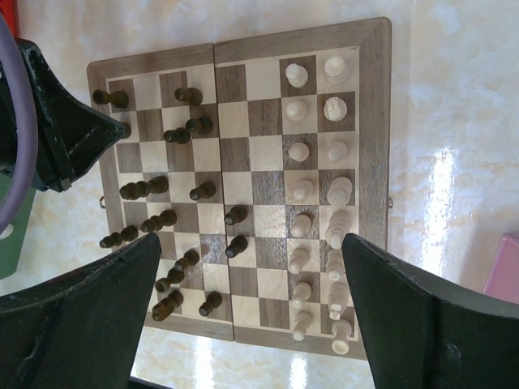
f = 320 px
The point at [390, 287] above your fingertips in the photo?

No.

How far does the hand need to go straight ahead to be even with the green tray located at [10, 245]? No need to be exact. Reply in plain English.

Ignoring sideways offset, the green tray is ahead of the fingertips along the tool axis by 14 cm.

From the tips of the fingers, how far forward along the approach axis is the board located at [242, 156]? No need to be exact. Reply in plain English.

In the gripper's forward direction, the gap from the tips to the board located at [242, 156] measures 13 cm.

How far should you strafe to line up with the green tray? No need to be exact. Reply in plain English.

The side-to-side move that centers the gripper on the green tray is 32 cm left.

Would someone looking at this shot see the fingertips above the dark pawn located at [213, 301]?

Yes.

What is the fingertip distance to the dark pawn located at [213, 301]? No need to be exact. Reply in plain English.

From the fingertips, the distance to the dark pawn located at [213, 301] comes to 19 cm.

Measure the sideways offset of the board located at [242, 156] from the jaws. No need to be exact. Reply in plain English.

The off-center distance of the board located at [242, 156] from the gripper centerline is 1 cm left.

